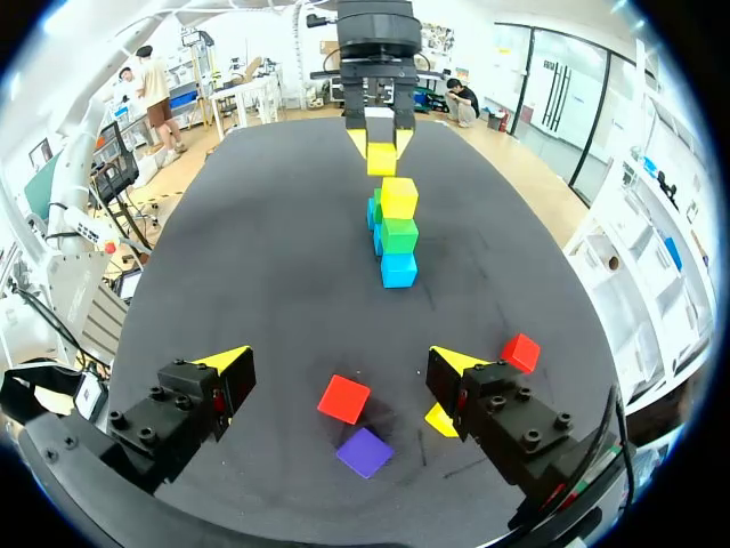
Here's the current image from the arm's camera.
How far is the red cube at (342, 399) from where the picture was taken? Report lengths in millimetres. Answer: 157 mm
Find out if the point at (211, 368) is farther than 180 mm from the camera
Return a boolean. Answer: false
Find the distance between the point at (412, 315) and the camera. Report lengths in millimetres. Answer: 234 mm
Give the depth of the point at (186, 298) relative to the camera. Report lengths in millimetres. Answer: 238 mm
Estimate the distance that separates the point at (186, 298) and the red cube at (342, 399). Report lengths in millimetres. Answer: 214 mm
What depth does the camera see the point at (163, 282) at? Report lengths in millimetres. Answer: 251 mm
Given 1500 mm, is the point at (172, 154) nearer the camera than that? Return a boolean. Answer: false
